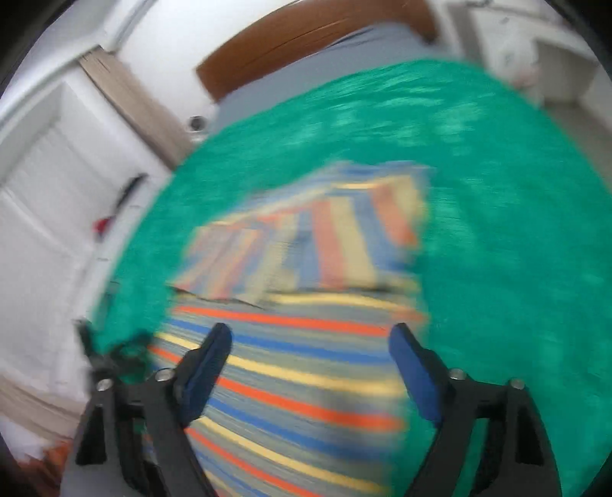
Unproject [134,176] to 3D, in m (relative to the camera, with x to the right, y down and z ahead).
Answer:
(-1.837, -0.897, 1.848)

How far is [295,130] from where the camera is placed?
0.527 m

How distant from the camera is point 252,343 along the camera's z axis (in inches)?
9.08

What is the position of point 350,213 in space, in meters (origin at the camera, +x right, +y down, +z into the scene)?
(0.048, -0.056, 0.265)

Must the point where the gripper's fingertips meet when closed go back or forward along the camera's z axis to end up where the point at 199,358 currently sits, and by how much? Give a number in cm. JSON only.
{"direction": "back", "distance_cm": 5.1}

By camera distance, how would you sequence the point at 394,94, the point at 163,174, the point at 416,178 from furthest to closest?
the point at 163,174 → the point at 394,94 → the point at 416,178

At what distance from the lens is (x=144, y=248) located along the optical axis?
2.043ft

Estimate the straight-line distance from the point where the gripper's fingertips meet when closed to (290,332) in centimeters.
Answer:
9.5

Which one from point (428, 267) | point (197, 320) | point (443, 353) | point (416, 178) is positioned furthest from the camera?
point (197, 320)

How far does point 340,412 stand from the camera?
155 millimetres

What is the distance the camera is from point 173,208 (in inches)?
26.23

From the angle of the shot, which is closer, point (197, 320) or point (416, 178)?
point (416, 178)

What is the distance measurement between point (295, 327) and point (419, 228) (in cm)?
15.5

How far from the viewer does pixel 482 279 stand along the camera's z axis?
157 millimetres

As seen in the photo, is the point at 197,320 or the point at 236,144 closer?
the point at 197,320

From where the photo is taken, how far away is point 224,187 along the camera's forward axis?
51.7 centimetres

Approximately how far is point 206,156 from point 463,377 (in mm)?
1068

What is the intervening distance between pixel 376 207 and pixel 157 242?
0.597 m

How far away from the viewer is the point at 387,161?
0.946 ft

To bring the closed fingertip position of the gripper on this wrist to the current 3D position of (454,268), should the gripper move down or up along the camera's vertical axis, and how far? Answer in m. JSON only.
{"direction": "up", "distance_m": 0.031}

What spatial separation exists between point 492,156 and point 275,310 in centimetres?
31.8

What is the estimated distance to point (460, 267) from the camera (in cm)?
17.2

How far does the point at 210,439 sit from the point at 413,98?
2.098 ft

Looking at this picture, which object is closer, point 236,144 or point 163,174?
point 236,144

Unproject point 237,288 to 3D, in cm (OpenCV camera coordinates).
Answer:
(-9.1, 3.3, 28.7)

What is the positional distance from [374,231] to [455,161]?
0.146 metres

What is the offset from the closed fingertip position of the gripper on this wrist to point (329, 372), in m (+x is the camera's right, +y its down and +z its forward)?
(0.016, 0.055, 0.050)
